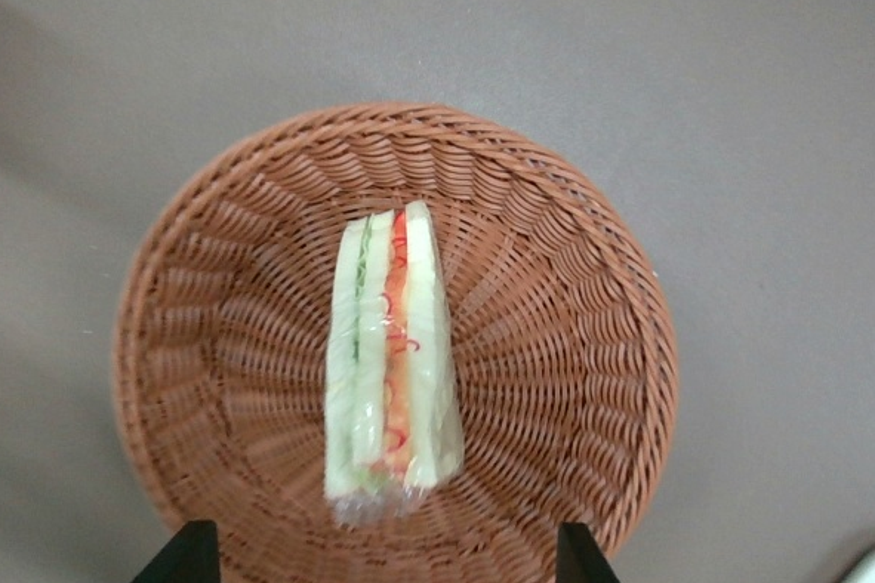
Projected onto the approach axis, the distance from the fingertips to the basket @ (564,338) comes to 16.8 cm.
The lateral offset of the basket @ (564,338) from the gripper fingertips is 8.6 cm to the right.
In end-effector coordinates, the vertical delta from the gripper's pointing axis to the basket @ (564,338) is 3.0 cm up.
